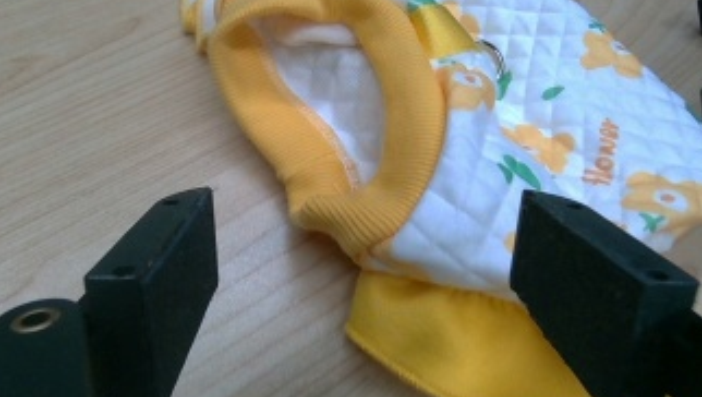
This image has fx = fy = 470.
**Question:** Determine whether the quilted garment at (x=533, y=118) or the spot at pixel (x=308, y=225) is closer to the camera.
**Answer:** The spot at pixel (x=308, y=225).

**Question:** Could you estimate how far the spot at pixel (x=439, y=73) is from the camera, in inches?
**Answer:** 6.1 in.

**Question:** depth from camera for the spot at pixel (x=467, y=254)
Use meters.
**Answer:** 0.125 m.

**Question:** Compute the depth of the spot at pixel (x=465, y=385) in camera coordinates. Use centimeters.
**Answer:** 12.9 cm.

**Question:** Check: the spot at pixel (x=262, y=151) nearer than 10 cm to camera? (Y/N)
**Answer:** N.

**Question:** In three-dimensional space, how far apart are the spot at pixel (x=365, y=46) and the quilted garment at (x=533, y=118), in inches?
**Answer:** 2.8 in.

